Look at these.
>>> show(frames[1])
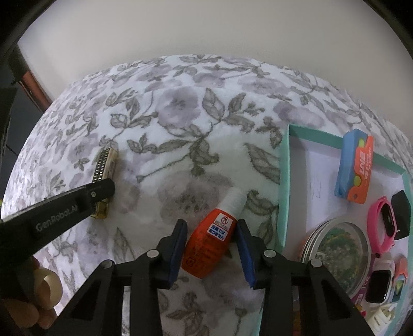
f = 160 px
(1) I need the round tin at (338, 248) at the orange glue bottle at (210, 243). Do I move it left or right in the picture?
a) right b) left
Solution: b
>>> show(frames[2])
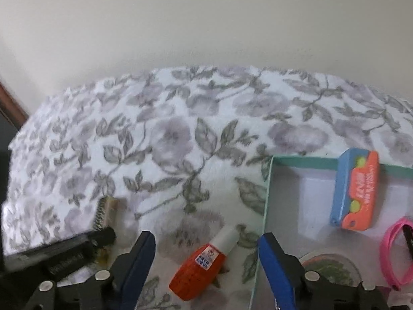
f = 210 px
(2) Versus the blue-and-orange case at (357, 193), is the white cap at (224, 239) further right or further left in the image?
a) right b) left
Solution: b
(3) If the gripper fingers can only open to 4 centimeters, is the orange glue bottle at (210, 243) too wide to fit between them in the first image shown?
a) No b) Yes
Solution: a
